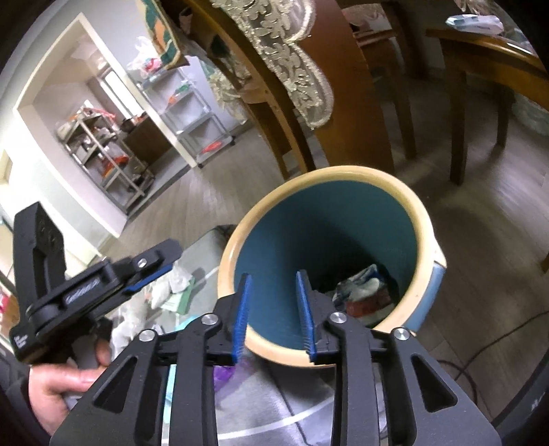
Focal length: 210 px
Q1. How far back from the lens is the spot at pixel (313,113) in millimeters?
A1. 287 mm.

Q2. What's the distance from my viewpoint to the spot at pixel (397,190) in millimeters?
A2. 214 mm.

Q3. Need depth of the spot at pixel (335,271) from the camera. (Unit: millimeters)
A3. 416 mm.

Q4. distance the spot at pixel (266,159) and the spot at pixel (335,271)
(Unit: millimeters)
A4. 790 mm.

Q5. 60 mm — is the spot at pixel (433,284) closer than that to the camera? Return a boolean.
A5. False

Q6. Between the spot at pixel (384,259) and the spot at pixel (266,159), what's closest to the camera?
A6. The spot at pixel (384,259).

Q7. what is distance of the spot at pixel (143,88) to the camera
(Unit: millimeters)
A7. 1027 mm.

